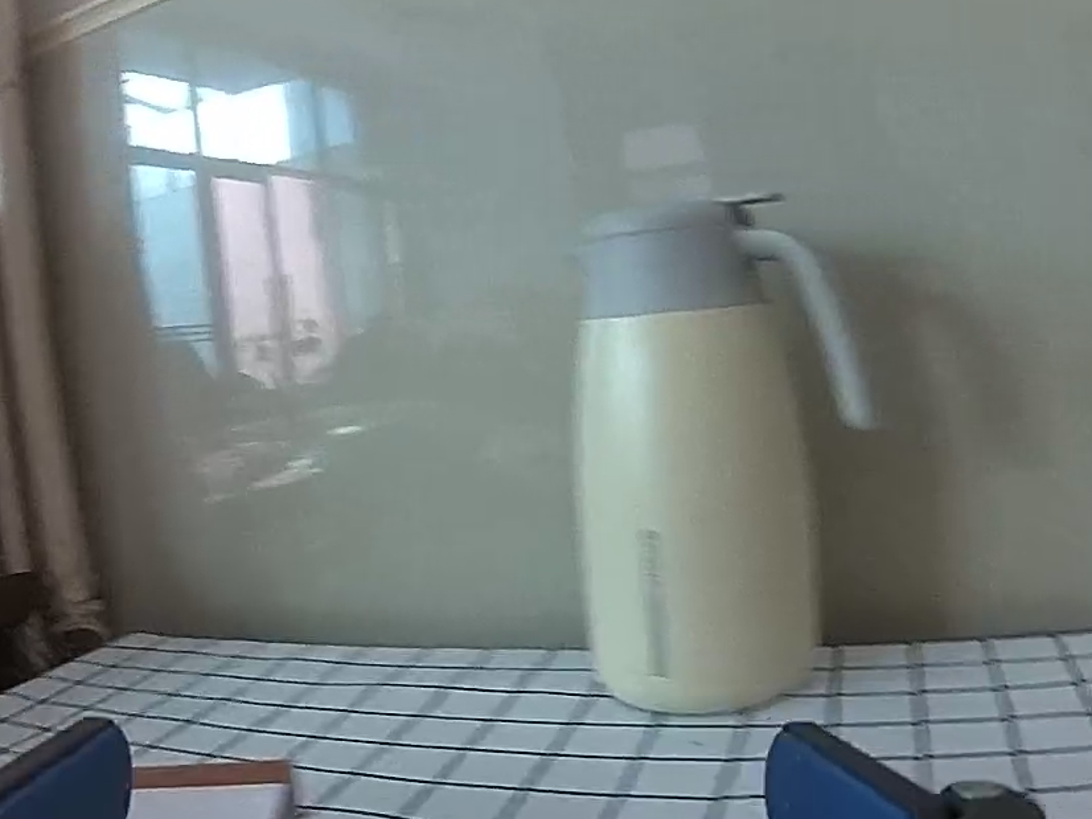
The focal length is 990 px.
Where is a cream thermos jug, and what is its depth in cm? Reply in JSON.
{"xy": [698, 549], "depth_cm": 50.3}
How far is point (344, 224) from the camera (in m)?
0.71
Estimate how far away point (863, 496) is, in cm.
59.5
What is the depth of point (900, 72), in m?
0.54
